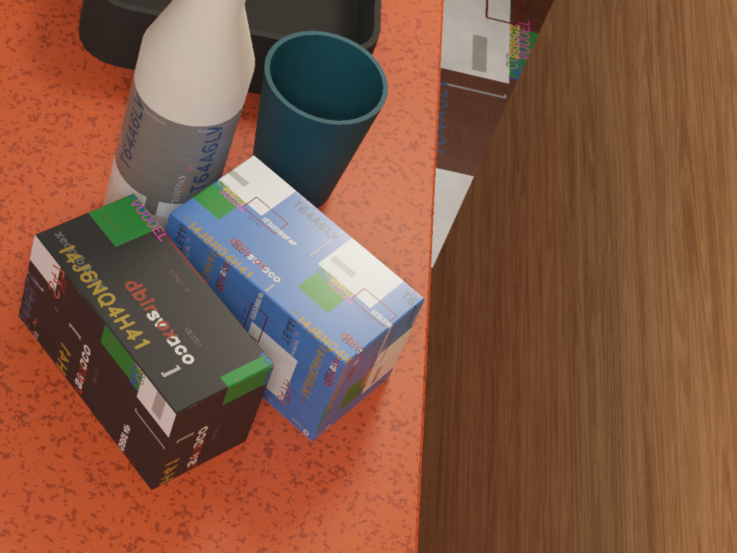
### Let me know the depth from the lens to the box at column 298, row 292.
1017mm

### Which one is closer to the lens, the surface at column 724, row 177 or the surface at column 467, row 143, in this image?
the surface at column 724, row 177

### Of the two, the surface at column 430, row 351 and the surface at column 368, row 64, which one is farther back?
the surface at column 430, row 351

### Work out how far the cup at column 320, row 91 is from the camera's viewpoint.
1148mm

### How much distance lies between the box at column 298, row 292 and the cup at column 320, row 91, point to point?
175mm

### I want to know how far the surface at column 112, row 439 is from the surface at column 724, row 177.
347mm

